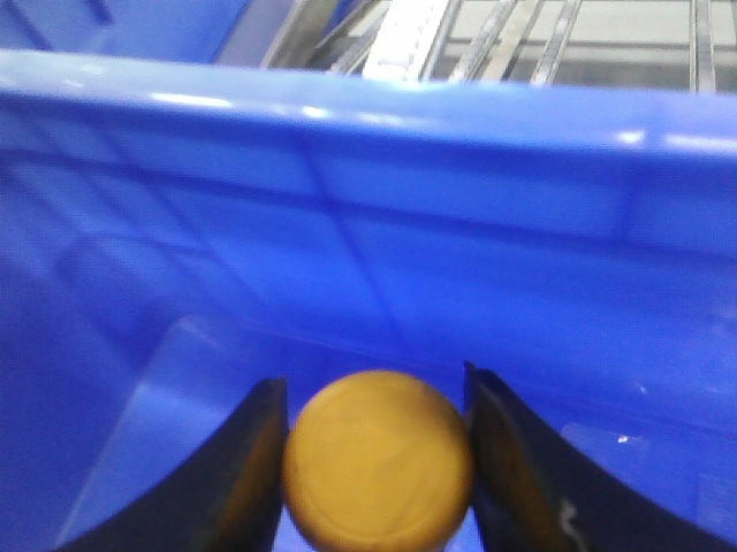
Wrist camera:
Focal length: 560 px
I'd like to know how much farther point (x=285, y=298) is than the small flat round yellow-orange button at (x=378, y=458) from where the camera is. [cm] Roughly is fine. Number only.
14
